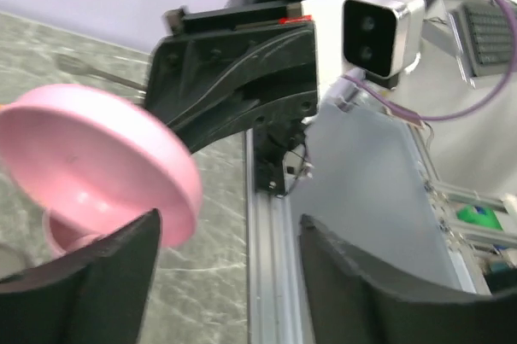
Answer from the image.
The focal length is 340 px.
what's the forward distance to the shallow pink dish at [91, 157] from the fingertips along the gripper's pointing direction
Give it in cm.
4cm
Is the shallow pink dish at [91, 157] right of the gripper or left of it?
Left
